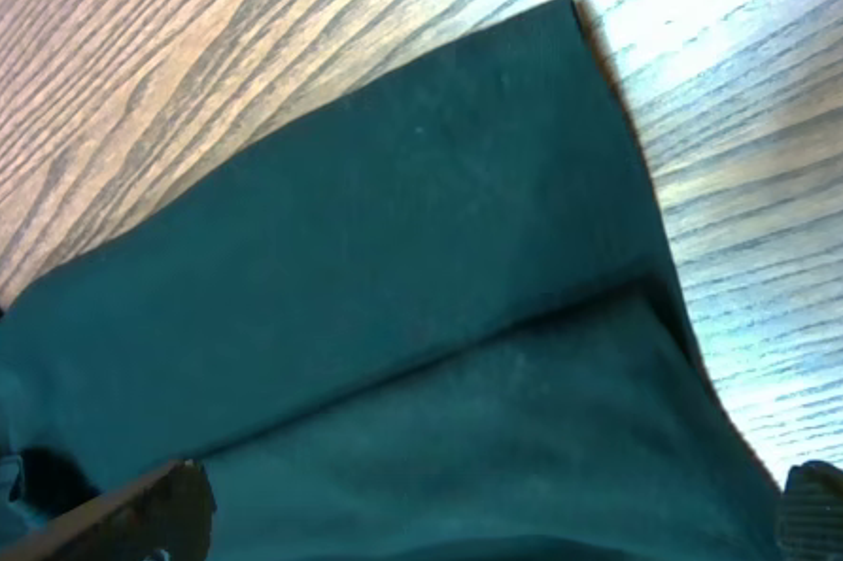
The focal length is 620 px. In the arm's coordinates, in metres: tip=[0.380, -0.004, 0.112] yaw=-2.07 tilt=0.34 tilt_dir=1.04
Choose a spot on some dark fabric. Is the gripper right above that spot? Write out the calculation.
Dark fabric: pixel (380, 327)
Where the gripper would land: (620, 236)
Gap right in the picture ~ -0.091 m
Gap up in the picture ~ -0.051 m
Picture right, in the arm's axes = (cos(yaw), sin(yaw)) = (cos(-2.07), sin(-2.07)) = (-0.479, -0.878)
Picture up, in the arm's axes = (-sin(yaw), cos(yaw)) = (0.878, -0.479)
Move = gap right * picture right + gap up * picture up = -0.091 * (-0.479, -0.878) + (-0.051) * (0.878, -0.479) = (-0.001, 0.104) m
Goal = tip + move = (0.380, -0.004) + (-0.001, 0.104) = (0.379, 0.100) m
Distance to move = sqrt((-0.001)**2 + 0.104**2) = 0.104 m
Lined up (within 0.02 m)? 0.104 >= 0.02, so no
